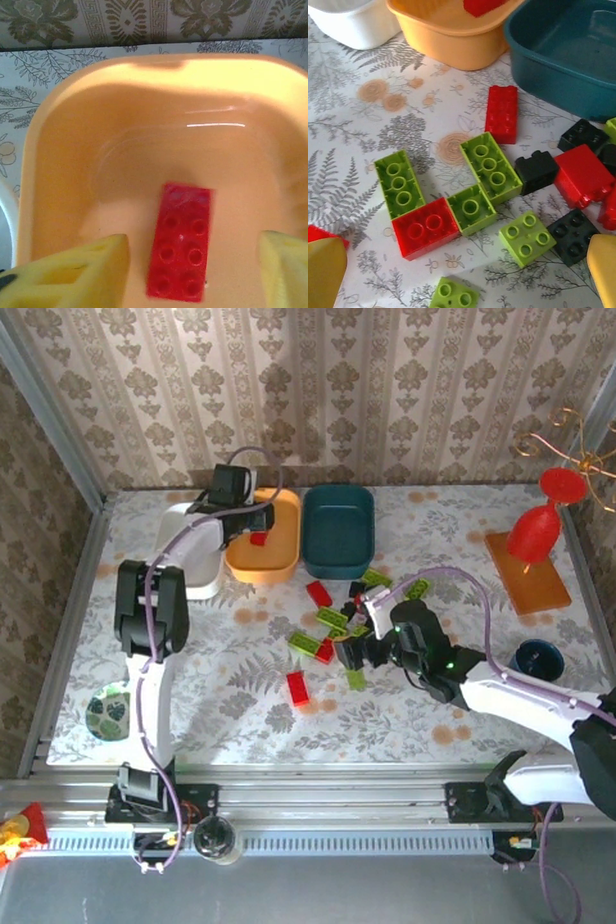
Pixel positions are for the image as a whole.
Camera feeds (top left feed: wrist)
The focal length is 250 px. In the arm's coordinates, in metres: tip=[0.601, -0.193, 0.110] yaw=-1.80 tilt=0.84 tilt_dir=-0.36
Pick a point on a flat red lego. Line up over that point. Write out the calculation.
Flat red lego: pixel (180, 242)
Where the gripper would land: (179, 248)
Error right in the picture ~ 0.000 m
Error up in the picture ~ 0.003 m
Picture right, in the arm's axes = (cos(yaw), sin(yaw)) = (cos(-1.80), sin(-1.80)) = (-0.227, -0.974)
Picture up, in the arm's axes = (-sin(yaw), cos(yaw)) = (0.974, -0.227)
Move = error right * picture right + error up * picture up = 0.000 * (-0.227, -0.974) + 0.003 * (0.974, -0.227) = (0.003, -0.001) m
New position = tip + move = (0.601, -0.193) + (0.003, -0.001) = (0.604, -0.194) m
Distance to move = sqrt(0.003**2 + (-0.001)**2) = 0.003 m
Lined up before the move (within 0.02 m)? 0.003 < 0.02, so yes
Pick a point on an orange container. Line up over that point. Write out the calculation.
Orange container: pixel (252, 159)
Where the gripper would land: (179, 248)
Error right in the picture ~ 0.055 m
Error up in the picture ~ 0.061 m
Picture right, in the arm's axes = (cos(yaw), sin(yaw)) = (cos(-1.80), sin(-1.80)) = (-0.227, -0.974)
Picture up, in the arm's axes = (-sin(yaw), cos(yaw)) = (0.974, -0.227)
Move = error right * picture right + error up * picture up = 0.055 * (-0.227, -0.974) + 0.061 * (0.974, -0.227) = (0.047, -0.067) m
New position = tip + move = (0.601, -0.193) + (0.047, -0.067) = (0.648, -0.260) m
Distance to move = sqrt(0.047**2 + (-0.067)**2) = 0.082 m
Lined up before the move (within 0.02 m)? 0.082 >= 0.02, so no
